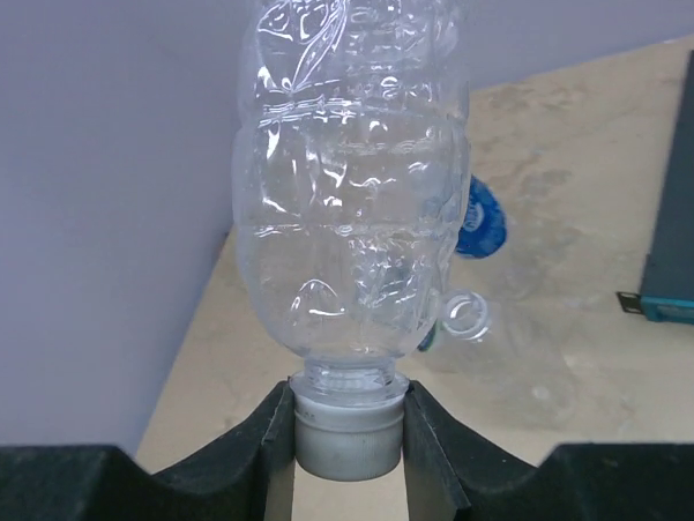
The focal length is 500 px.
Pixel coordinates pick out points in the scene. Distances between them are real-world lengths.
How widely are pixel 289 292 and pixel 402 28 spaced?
62mm

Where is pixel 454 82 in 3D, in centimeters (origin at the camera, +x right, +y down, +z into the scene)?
(2.4, -4.0, 11.4)

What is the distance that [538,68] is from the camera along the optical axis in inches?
26.86

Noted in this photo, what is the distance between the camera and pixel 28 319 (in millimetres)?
706

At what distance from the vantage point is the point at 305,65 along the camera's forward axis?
10.9 cm

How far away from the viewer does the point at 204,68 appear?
0.884m

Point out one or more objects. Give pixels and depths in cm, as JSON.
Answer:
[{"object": "upended bottle", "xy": [351, 185], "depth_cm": 10.7}]

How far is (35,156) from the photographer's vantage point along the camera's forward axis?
718 mm

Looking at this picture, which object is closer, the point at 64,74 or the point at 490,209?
the point at 490,209

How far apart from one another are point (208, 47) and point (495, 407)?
2.352 ft

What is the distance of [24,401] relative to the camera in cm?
69.9

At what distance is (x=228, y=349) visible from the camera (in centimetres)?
77.4

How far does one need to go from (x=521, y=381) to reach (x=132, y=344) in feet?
2.025

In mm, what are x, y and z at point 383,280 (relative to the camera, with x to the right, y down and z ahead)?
(8, 4, 110)

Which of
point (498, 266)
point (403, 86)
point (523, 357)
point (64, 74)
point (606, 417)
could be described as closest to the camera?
point (403, 86)

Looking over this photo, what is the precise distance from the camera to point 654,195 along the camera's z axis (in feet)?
1.653

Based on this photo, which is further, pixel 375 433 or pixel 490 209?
pixel 490 209

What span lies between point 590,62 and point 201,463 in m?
0.714
